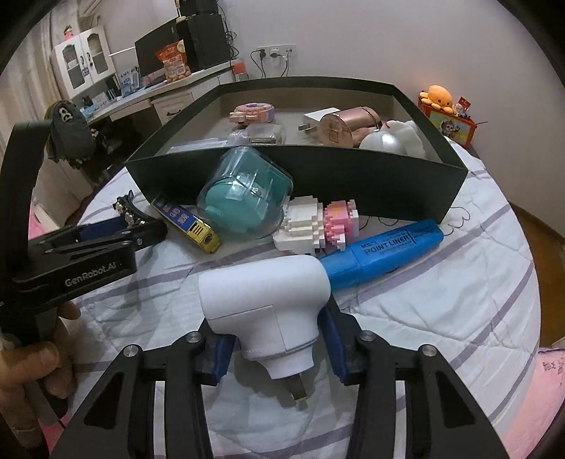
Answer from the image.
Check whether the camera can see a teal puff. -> Yes.
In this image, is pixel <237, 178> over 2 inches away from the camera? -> Yes.
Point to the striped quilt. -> <441, 311>
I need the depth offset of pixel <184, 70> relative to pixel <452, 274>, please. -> 25.7 inches.
